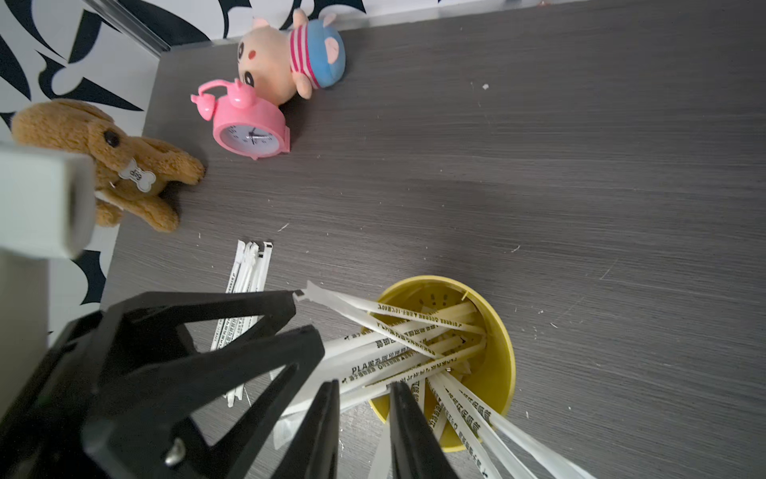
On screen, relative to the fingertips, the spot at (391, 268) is higher.
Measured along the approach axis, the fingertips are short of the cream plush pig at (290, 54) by 398 mm.
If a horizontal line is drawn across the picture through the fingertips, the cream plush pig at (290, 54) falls above it.
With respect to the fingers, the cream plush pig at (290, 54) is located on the left.
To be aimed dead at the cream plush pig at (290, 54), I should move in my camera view up.
